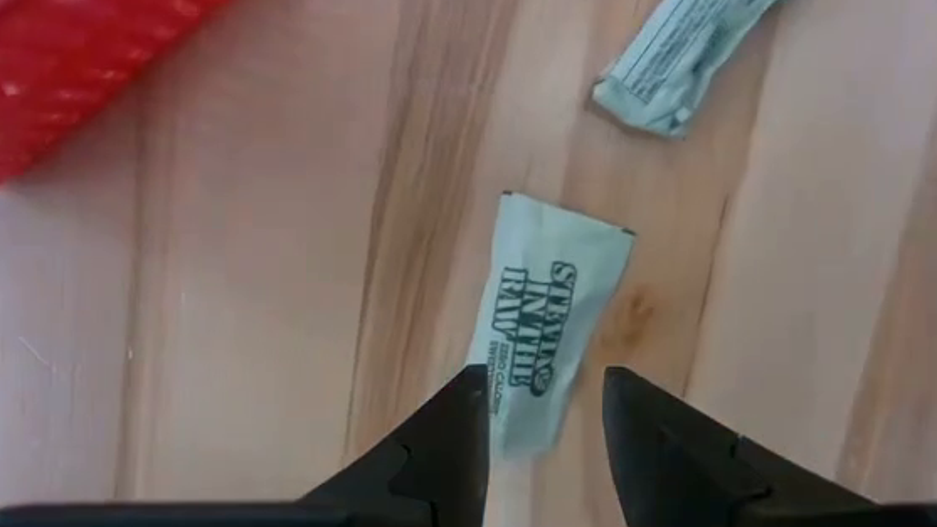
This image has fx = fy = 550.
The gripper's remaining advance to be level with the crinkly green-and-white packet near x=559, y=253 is 3.0 cm.
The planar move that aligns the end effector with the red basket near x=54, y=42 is 8.2 cm to the left and 6.4 cm up.
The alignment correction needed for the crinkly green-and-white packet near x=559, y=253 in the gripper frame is 0.4 cm to the right and 2.0 cm up.
